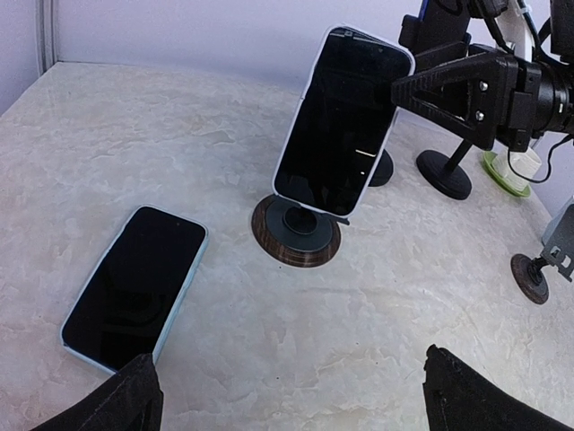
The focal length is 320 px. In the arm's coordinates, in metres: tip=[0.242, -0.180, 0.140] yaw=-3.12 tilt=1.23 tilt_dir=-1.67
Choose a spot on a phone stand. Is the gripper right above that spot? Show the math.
Phone stand: at (300, 237)
Spot straight below the gripper: (231, 417)
Offset right in the picture ~ 0.052 m
Offset up in the picture ~ 0.167 m
Picture right, in the arm's axes = (cos(yaw), sin(yaw)) = (cos(-3.12), sin(-3.12)) = (-1.000, -0.022)
Picture up, in the arm's axes = (-sin(yaw), cos(yaw)) = (0.022, -1.000)
Move = offset right * picture right + offset up * picture up = 0.052 * (-1.000, -0.022) + 0.167 * (0.022, -1.000) = (-0.048, -0.168) m
New position = tip + move = (0.242, -0.180) + (-0.048, -0.168) = (0.194, -0.348) m
Distance to move = sqrt((-0.048)**2 + (-0.168)**2) = 0.175 m
Lined up (within 0.02 m)? 0.175 >= 0.02, so no
